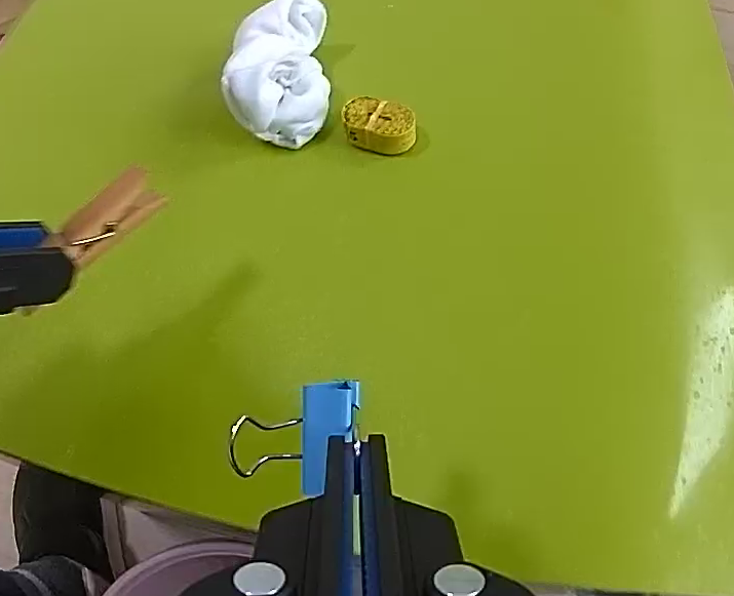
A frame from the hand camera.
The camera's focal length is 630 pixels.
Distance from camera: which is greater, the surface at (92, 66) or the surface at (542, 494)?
The surface at (92, 66) is further.
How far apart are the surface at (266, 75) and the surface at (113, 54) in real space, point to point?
Roughly 0.141 metres.
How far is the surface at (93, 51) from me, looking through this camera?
Roughly 0.324 metres.
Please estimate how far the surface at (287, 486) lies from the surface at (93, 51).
Roughly 0.275 metres in a straight line.
